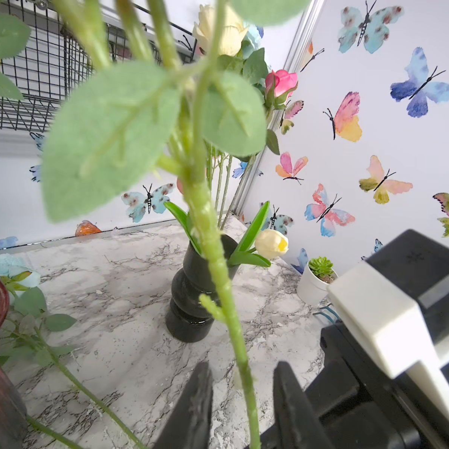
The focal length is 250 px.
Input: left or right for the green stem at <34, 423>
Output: Left
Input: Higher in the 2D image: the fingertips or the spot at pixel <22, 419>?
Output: The fingertips
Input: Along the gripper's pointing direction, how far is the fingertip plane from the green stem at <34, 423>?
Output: Approx. 108 millimetres
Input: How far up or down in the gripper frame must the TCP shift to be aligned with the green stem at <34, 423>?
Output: 243 millimetres down
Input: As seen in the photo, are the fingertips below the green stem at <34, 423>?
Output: No
